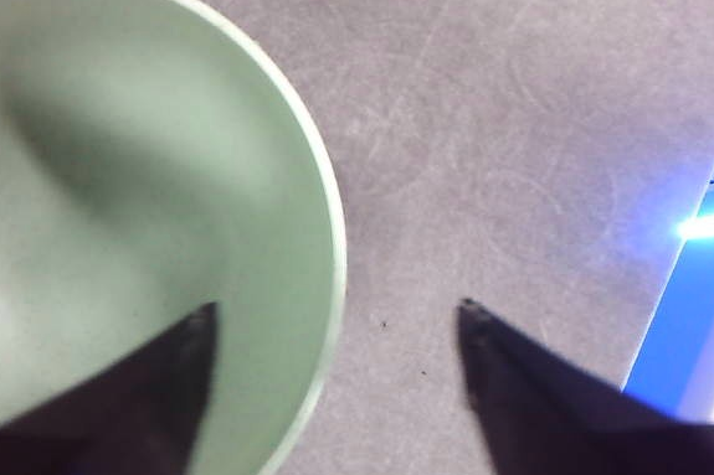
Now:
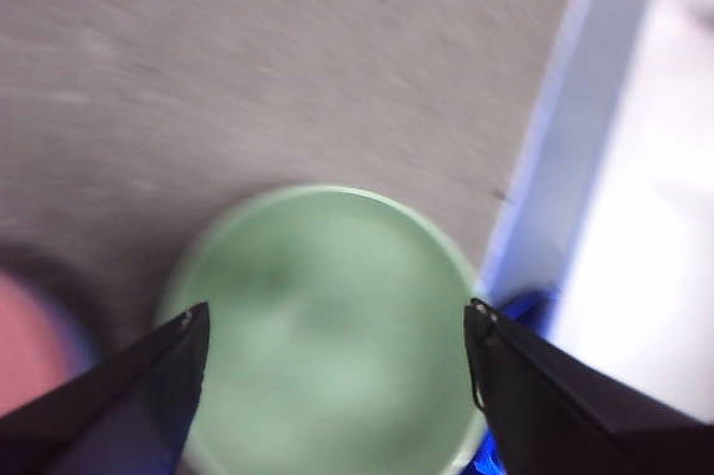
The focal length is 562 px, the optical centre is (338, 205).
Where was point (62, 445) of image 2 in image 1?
on the gripper
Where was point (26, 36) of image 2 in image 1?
out of view
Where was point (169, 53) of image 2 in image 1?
out of view
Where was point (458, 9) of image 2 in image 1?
out of view
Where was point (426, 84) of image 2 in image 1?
out of view
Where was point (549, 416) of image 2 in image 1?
on the gripper
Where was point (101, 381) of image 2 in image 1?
on the gripper
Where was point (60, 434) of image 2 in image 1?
on the gripper
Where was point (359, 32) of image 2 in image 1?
out of view
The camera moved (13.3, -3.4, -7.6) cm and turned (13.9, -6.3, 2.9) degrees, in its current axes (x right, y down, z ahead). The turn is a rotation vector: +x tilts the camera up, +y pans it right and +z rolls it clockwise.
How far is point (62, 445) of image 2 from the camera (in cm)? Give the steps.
Match in image 1: it moves with the camera, so can't triangulate
Depth by eye ≈ 7.4 cm
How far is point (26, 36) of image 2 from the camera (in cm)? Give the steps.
Match in image 1: out of view, so can't triangulate
Depth by eye ≈ 41.1 cm
